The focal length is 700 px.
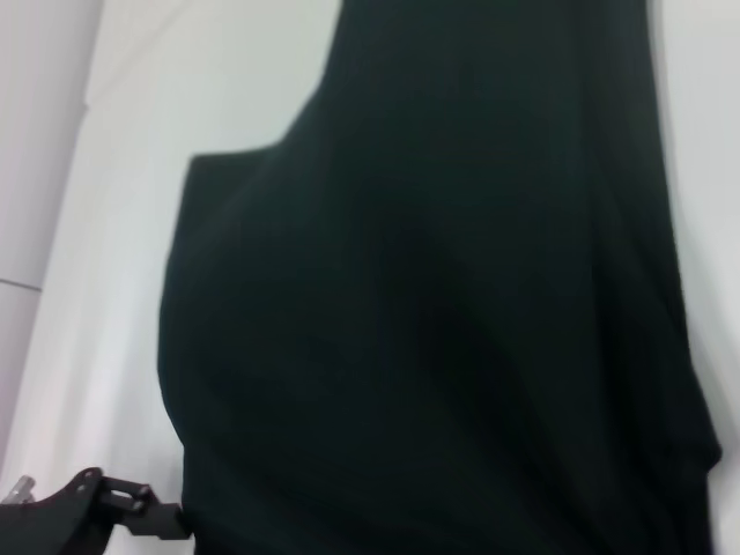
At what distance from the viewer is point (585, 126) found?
230mm

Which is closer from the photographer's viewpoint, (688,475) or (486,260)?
(688,475)

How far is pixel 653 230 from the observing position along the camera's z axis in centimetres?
20.3

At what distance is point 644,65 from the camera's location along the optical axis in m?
0.22

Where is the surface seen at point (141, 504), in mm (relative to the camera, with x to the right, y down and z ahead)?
(-115, 110, 345)

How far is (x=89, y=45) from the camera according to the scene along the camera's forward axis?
89.0 centimetres

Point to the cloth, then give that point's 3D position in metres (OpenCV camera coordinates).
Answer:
(439,313), at (0.023, 0.013, 0.256)

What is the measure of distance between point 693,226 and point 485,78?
0.11 metres

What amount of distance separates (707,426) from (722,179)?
6.6 centimetres

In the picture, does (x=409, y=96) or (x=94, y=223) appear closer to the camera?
(x=409, y=96)

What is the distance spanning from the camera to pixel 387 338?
0.879 feet

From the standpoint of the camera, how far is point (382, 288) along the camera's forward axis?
274 mm

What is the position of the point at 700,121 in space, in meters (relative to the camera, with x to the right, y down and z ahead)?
(0.091, -0.045, 0.199)

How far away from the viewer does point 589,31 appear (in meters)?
0.23

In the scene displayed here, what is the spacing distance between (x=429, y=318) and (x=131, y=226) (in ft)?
1.29

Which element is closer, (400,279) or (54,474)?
(400,279)

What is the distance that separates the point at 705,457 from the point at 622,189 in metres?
0.08

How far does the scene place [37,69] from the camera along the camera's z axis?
0.85 metres
